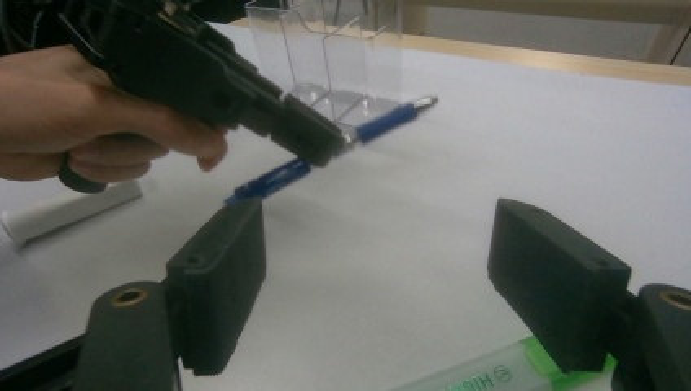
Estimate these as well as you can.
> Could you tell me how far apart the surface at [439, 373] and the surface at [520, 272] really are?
Just about 11.0 cm.
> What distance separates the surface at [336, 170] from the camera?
It's 29.3 cm away.
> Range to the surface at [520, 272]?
About 8.4 cm from the camera.
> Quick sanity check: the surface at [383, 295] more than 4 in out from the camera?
Yes.
